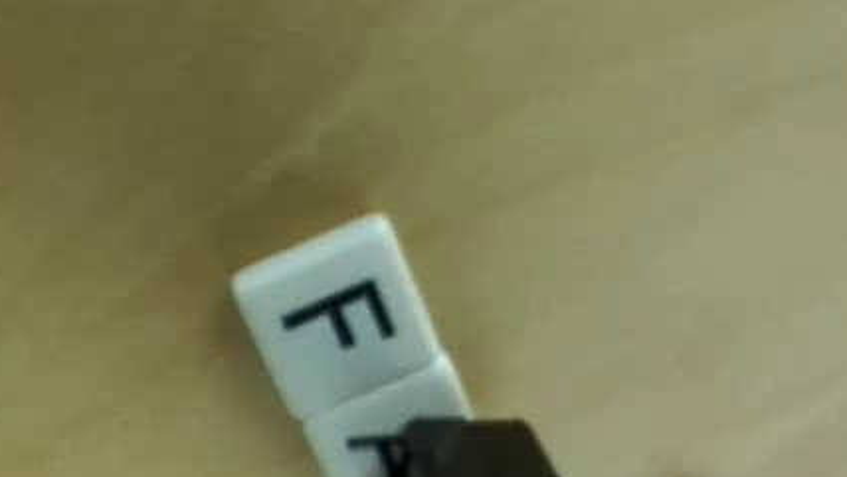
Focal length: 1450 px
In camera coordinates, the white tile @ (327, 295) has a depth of 15.8 cm.
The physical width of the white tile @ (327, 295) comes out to 1.8 cm.
